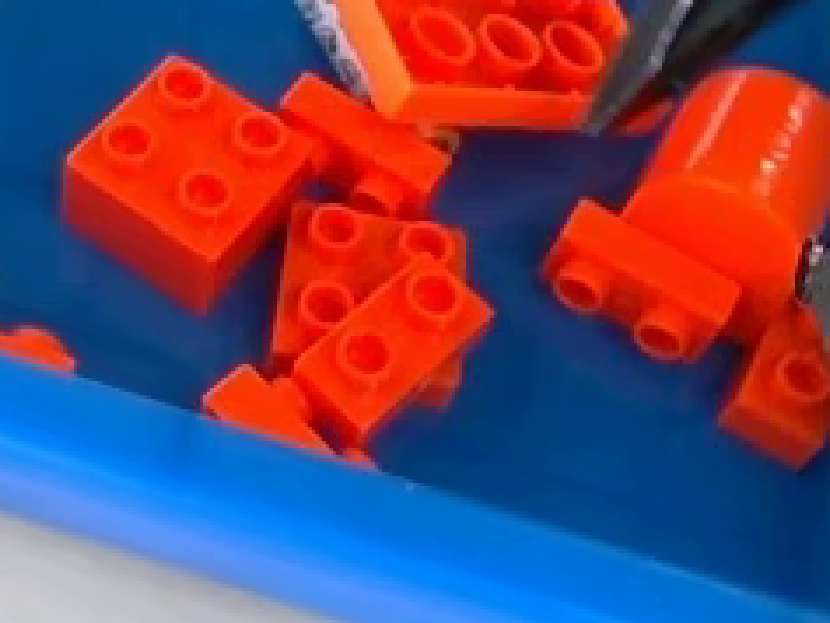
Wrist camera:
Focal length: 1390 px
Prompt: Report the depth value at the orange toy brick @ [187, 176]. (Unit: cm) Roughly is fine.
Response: Maybe 22 cm.

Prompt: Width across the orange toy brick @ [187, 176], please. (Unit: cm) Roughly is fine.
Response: 3 cm or so.

